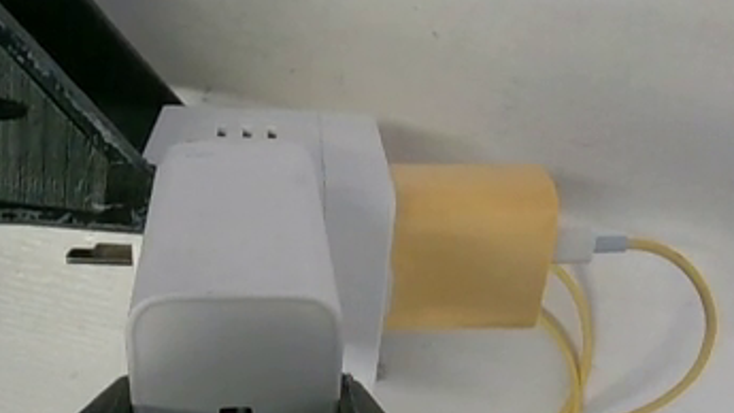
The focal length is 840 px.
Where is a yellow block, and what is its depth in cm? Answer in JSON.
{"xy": [475, 237], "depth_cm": 21.5}
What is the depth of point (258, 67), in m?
0.28
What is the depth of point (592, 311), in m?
0.30
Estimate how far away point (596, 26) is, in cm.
26.6
